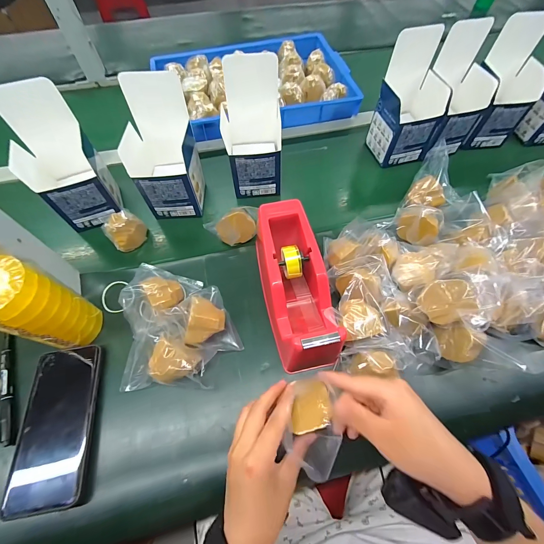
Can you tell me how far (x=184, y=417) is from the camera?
1.064ft

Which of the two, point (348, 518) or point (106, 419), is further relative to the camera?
point (348, 518)

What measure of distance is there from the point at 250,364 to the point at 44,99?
0.426 m

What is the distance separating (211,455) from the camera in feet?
0.992

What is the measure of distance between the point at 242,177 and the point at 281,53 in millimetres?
376

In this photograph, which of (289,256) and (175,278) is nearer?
(289,256)

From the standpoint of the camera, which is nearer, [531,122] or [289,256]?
[289,256]

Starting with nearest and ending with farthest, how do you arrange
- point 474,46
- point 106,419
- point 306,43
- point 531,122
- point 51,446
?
1. point 51,446
2. point 106,419
3. point 474,46
4. point 531,122
5. point 306,43

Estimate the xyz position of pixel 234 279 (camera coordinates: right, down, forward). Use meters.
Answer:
(-0.057, 0.012, 0.416)

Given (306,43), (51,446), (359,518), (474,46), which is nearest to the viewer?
(51,446)

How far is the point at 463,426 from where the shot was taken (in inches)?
12.52

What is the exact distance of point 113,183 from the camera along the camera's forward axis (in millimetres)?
453

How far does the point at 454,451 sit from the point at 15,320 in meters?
0.401

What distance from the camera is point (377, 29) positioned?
0.795 m

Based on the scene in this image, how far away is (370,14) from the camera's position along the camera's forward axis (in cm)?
77.8

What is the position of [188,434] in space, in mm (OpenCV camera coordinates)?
(-95, 185, 313)

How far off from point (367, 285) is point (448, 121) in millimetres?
342

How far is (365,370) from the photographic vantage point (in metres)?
0.309

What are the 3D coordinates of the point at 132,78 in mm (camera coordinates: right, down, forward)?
(-177, -246, 349)

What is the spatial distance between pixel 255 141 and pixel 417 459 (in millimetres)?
457

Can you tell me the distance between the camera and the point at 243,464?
23.7 cm

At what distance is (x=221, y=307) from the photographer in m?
0.387

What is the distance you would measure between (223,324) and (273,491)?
0.177 meters
